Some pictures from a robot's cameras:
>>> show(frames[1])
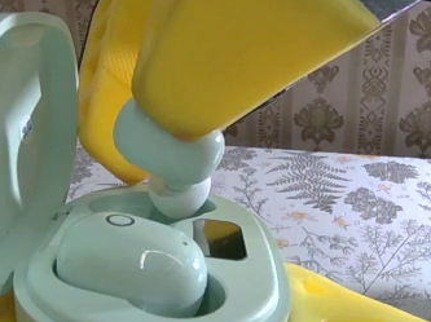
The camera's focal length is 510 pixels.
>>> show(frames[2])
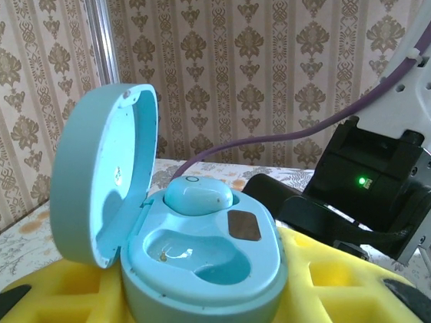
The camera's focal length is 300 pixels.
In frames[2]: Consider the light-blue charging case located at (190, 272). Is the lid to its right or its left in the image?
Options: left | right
left
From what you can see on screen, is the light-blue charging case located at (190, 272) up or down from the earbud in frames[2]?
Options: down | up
down
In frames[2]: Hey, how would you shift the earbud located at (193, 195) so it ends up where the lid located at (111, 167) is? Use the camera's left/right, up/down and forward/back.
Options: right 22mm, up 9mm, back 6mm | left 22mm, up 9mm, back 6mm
left 22mm, up 9mm, back 6mm
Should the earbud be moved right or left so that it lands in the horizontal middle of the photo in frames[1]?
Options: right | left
right
